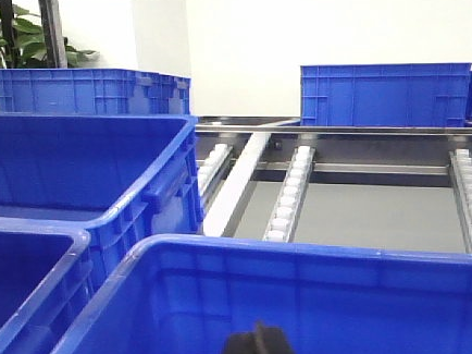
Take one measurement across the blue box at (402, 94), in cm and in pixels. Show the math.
True size ≈ 42.4 cm
Edges: (301, 94), (467, 94)
Apparent size = 467 - 301 = 166 px
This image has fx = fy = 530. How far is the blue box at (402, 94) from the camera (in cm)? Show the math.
Distance from the camera = focal length * true size / apparent size = 530 * 42.4 / 166 = 135.4 cm
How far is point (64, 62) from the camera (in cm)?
214.3
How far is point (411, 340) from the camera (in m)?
0.474
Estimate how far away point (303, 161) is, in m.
1.056
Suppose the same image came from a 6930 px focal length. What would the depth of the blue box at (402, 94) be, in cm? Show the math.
Distance from the camera = focal length * true size / apparent size = 6930 * 42.4 / 166 = 1770.1 cm
